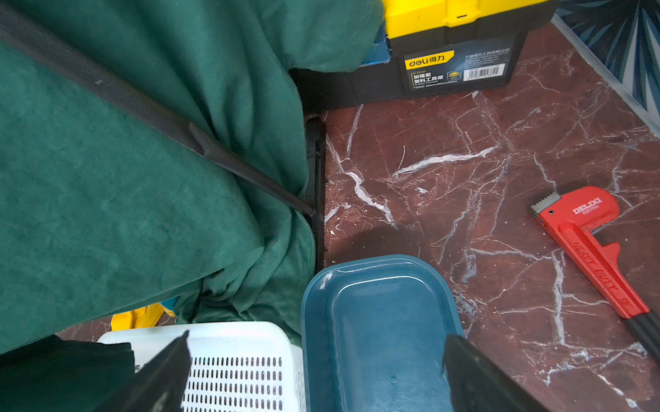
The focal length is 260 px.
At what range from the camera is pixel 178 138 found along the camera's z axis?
188 millimetres

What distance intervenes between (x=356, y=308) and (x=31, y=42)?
1.147 feet

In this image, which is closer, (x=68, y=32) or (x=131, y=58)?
(x=68, y=32)

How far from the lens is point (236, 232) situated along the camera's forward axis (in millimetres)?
277

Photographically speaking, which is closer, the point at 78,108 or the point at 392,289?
the point at 78,108

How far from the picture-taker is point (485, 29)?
0.26 metres

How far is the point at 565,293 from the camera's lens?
0.28 metres

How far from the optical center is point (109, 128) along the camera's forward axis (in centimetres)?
16.3

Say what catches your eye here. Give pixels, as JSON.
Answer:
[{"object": "basket", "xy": [233, 335]}]

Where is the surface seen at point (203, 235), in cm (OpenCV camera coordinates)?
(-12.9, 2.8, 25.4)

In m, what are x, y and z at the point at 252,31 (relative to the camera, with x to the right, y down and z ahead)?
(-0.068, -0.141, 0.217)

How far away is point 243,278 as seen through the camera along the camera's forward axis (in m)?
0.37

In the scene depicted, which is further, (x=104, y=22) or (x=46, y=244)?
(x=46, y=244)

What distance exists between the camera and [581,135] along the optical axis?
307 millimetres

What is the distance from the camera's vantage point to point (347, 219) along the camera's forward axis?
38.7 cm

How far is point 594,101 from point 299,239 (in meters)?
0.38

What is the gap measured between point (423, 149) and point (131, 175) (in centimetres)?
34.1

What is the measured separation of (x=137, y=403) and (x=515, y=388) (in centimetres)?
10.1
